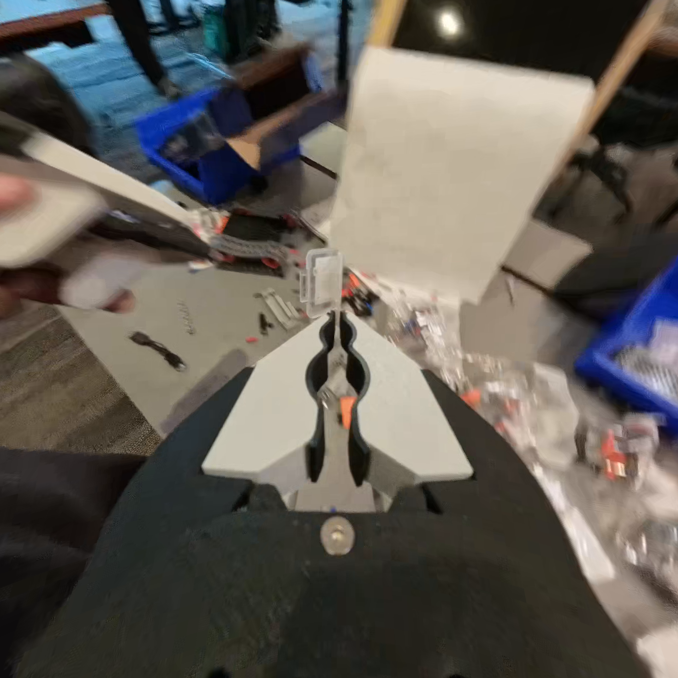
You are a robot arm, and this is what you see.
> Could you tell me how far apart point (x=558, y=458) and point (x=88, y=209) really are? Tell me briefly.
Somewhere around 19.2 inches.
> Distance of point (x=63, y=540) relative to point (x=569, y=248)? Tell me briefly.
It's about 32.8 inches.
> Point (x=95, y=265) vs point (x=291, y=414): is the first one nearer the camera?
no
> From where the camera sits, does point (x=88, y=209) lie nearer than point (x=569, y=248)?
yes
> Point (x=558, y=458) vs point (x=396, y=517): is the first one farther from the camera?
yes
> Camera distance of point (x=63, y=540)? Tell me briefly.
Depth: 10.3 inches.
